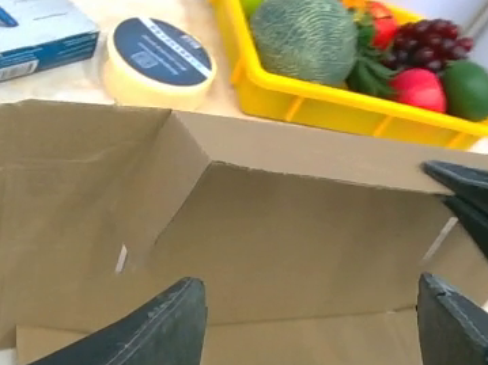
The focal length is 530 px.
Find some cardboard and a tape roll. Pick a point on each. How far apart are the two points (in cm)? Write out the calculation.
Cardboard: pixel (4, 212), depth ≈ 24.2 cm
Tape roll: pixel (155, 67), depth ≈ 48.3 cm
Offset across the image ≈ 13.6 cm
Depth offset = 48.3 − 24.2 = 24.1 cm
Straight-line distance = √(offset across the image² + depth offset²) = √(13.6² + 24.1²) = 27.7 cm
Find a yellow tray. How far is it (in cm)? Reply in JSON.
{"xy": [273, 97], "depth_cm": 54.8}
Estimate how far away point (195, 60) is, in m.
0.516
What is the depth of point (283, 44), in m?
0.527
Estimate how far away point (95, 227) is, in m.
0.277
